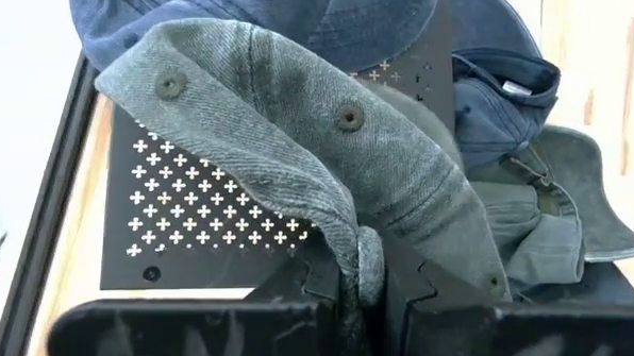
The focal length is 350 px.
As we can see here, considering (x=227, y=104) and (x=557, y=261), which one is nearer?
(x=227, y=104)

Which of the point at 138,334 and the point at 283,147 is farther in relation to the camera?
the point at 283,147

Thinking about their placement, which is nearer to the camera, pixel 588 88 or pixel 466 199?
pixel 466 199

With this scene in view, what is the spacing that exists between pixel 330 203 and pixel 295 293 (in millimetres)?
31

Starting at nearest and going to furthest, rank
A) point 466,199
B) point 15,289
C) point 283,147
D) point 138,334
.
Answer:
point 138,334
point 283,147
point 466,199
point 15,289

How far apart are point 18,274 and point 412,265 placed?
405 mm

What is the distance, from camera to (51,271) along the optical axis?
33.4 cm

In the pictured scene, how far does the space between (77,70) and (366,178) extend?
1.194 feet

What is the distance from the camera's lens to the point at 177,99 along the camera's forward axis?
0.321 ft

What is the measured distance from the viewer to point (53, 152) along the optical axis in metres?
0.338

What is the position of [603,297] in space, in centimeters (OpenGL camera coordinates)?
(30.3, -12.6, -36.0)

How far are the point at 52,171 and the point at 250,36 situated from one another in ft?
1.106

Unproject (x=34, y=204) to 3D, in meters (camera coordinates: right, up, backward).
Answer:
(-0.275, -0.026, -0.333)

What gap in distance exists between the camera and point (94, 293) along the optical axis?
33.7cm

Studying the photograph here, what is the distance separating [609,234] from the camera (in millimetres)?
378

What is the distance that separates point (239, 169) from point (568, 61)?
1.726ft

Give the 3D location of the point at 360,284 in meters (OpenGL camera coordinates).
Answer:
(0.010, -0.024, -0.077)

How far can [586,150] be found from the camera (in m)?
0.420

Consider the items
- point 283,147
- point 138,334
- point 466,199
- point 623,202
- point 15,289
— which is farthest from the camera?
point 623,202

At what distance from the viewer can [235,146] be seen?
0.095 m

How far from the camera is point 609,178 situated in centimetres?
43.9

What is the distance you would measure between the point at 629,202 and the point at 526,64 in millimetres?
237

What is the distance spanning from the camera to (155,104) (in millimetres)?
98
